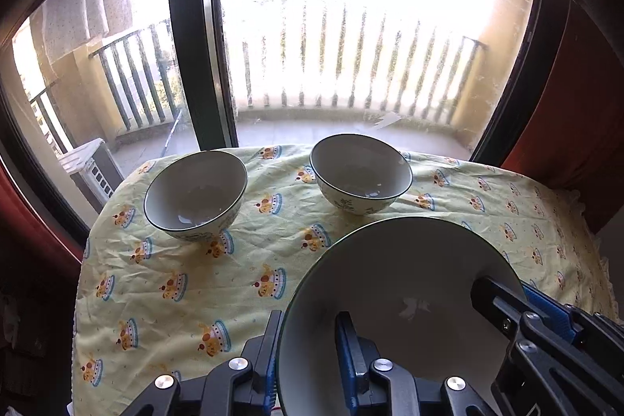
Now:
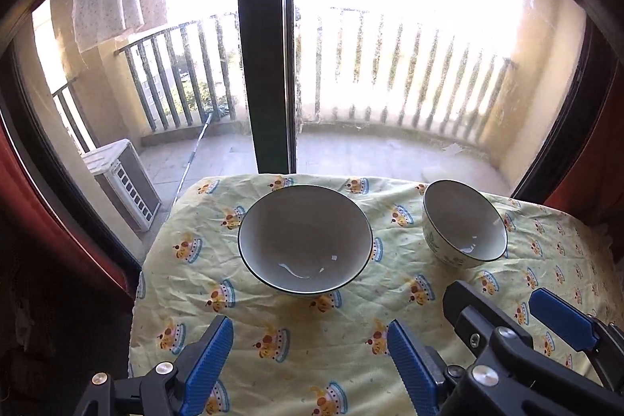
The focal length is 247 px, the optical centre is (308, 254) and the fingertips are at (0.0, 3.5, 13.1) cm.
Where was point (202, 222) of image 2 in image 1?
[137, 196]
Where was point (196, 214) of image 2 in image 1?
[133, 189]
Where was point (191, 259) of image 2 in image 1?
[126, 225]
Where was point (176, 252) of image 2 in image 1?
[114, 220]
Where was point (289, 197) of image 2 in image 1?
[191, 163]
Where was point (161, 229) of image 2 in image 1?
[106, 204]
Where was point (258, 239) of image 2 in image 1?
[163, 200]
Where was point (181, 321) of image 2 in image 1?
[112, 273]
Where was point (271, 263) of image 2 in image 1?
[172, 216]
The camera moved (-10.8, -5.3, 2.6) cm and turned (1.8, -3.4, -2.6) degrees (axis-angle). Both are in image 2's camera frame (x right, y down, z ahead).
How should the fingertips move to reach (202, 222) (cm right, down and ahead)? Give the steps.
Same point in image 1: (137, 196)
Lens distortion: too large to triangulate
Estimated depth ≈ 31.4 cm
Right of the camera ≈ -14.6 cm
Down from the camera ≈ -4.3 cm
From the fingertips = (right, down, depth) − fingertips = (-14.6, -4.3, 31.4) − (0.0, 3.5, 13.1) = (-14.6, -7.8, 18.3) cm
If I closed now, would that point be between the fingertips? no
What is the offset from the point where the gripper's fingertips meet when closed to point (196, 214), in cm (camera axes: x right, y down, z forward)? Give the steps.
Same point in image 1: (133, 189)
Lens distortion: too large to triangulate
Estimated depth ≈ 31.7 cm
Right of the camera ≈ -15.8 cm
Down from the camera ≈ -5.6 cm
From the fingertips = (right, down, depth) − fingertips = (-15.8, -5.6, 31.7) − (0.0, 3.5, 13.1) = (-15.8, -9.1, 18.6) cm
If I closed now, would that point be between the fingertips? no
